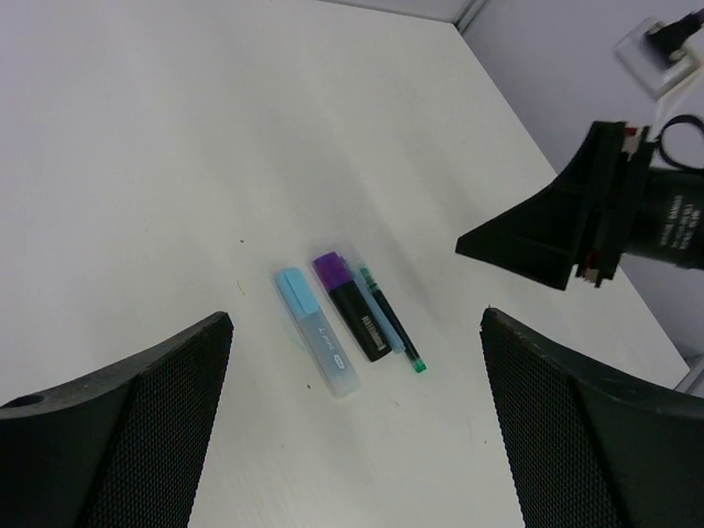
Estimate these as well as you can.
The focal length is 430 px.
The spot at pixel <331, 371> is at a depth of 354 millimetres.
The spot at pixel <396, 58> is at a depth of 646 millimetres.
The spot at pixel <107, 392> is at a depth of 82 millimetres.
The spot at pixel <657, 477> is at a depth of 62 millimetres.
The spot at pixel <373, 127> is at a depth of 541 millimetres.
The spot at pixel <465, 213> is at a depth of 545 millimetres.
